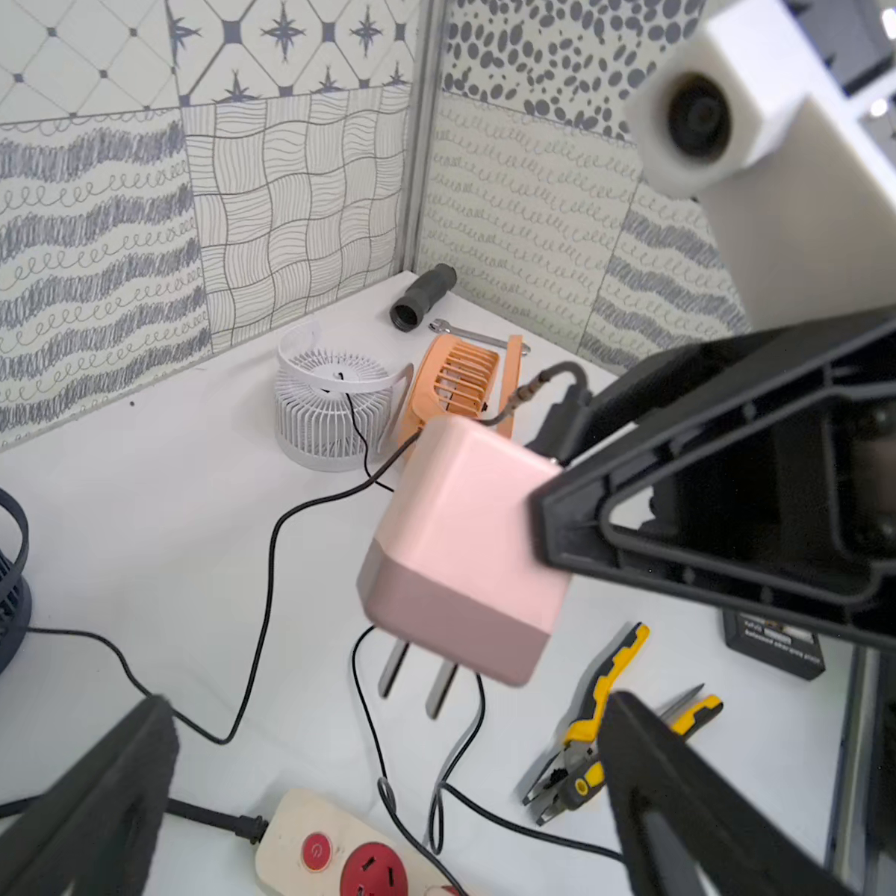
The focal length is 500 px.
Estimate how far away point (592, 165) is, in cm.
65.2
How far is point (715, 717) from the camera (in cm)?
38.7
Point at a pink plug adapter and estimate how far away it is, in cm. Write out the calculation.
Location: (455, 583)
Endpoints: (432, 651), (523, 448)
Size in pixels = √((523 − 432)² + (651 − 448)²) = 222 px
True size ≈ 4.9 cm
Distance = focal length × true size ÷ size in pixels = 500 × 4.9 ÷ 222 = 11.0 cm
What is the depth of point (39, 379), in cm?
52.4
